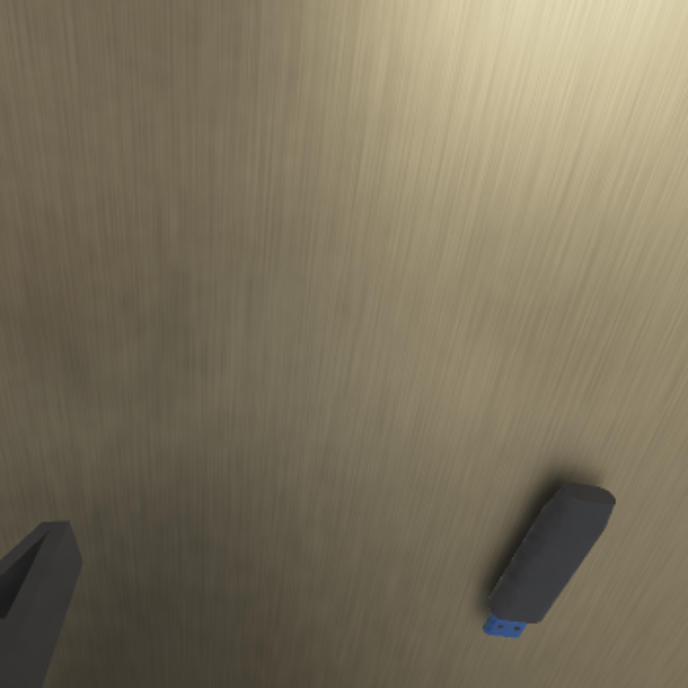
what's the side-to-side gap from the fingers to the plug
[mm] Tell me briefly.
Just about 32 millimetres right.
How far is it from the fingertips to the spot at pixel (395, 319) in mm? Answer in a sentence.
The spot at pixel (395, 319) is 31 millimetres away.
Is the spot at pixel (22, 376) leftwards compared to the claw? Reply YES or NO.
YES
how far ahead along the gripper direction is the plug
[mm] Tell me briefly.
18 millimetres ahead.
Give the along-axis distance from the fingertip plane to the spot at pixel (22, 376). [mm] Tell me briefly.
Approximately 19 millimetres.
